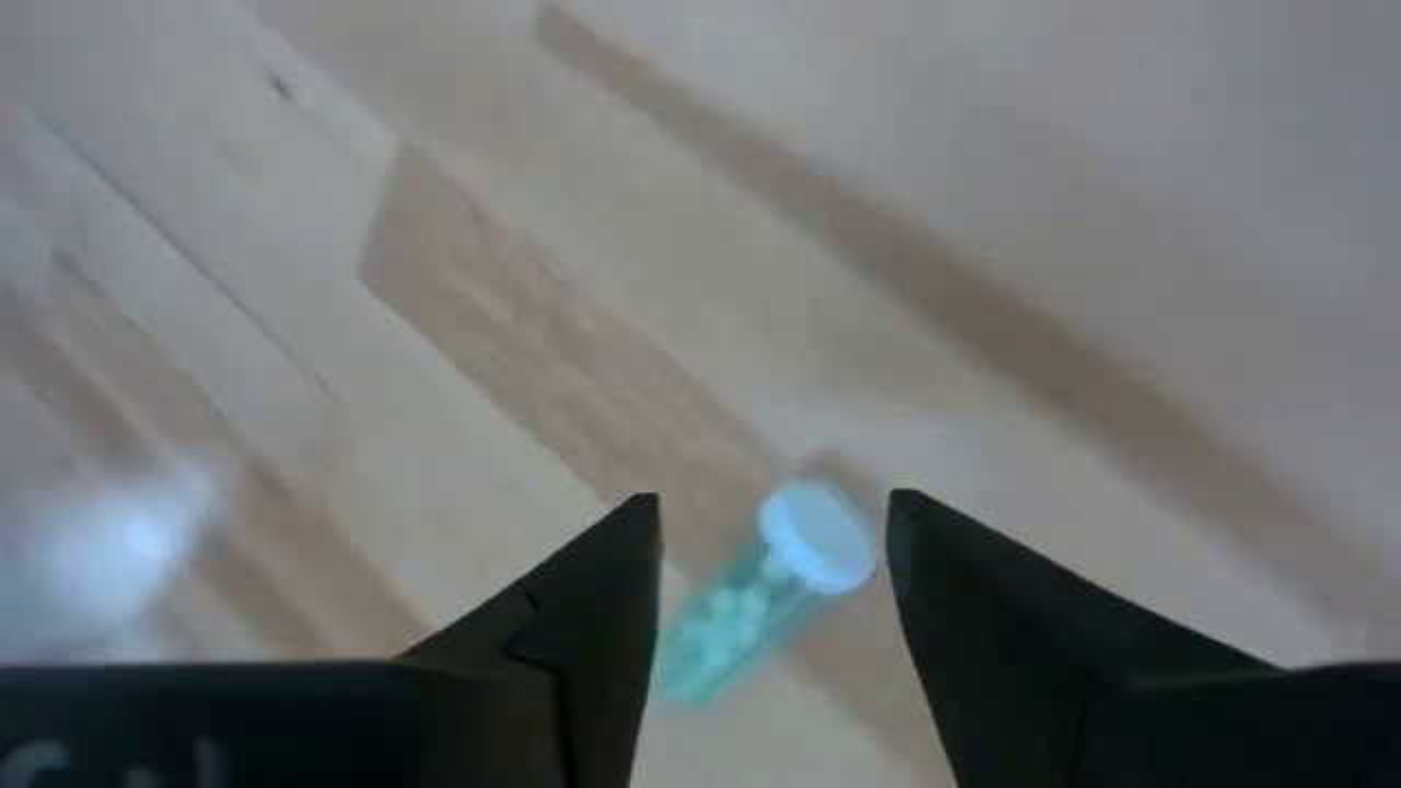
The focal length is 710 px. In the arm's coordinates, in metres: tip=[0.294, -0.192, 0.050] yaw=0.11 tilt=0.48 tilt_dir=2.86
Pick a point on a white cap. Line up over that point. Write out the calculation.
White cap: pixel (815, 537)
Spot straight below the gripper: (860, 447)
Error right in the picture ~ -0.005 m
Error up in the picture ~ -0.018 m
Picture right, in the arm's axes = (cos(yaw), sin(yaw)) = (cos(0.11), sin(0.11)) = (0.994, 0.110)
Picture up, in the arm's axes = (-sin(yaw), cos(yaw)) = (-0.110, 0.994)
Move = error right * picture right + error up * picture up = -0.005 * (0.994, 0.110) + (-0.018) * (-0.110, 0.994) = (-0.003, -0.018) m
Goal = tip + move = (0.294, -0.192) + (-0.003, -0.018) = (0.291, -0.210) m
Length of the move = sqrt((-0.003)**2 + (-0.018)**2) = 0.018 m
Lined up before moving (within 0.02 m)? 0.018 < 0.02, so yes
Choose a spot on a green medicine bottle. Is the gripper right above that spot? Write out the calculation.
Green medicine bottle: pixel (743, 620)
Spot straight below the gripper: (860, 447)
Error right in the picture ~ -0.028 m
Error up in the picture ~ -0.048 m
Picture right, in the arm's axes = (cos(yaw), sin(yaw)) = (cos(0.11), sin(0.11)) = (0.994, 0.110)
Picture up, in the arm's axes = (-sin(yaw), cos(yaw)) = (-0.110, 0.994)
Move = error right * picture right + error up * picture up = -0.028 * (0.994, 0.110) + (-0.048) * (-0.110, 0.994) = (-0.023, -0.051) m
Goal = tip + move = (0.294, -0.192) + (-0.023, -0.051) = (0.271, -0.243) m
Length of the move = sqrt((-0.023)**2 + (-0.051)**2) = 0.056 m
Lined up (within 0.02 m)? 0.056 >= 0.02, so no
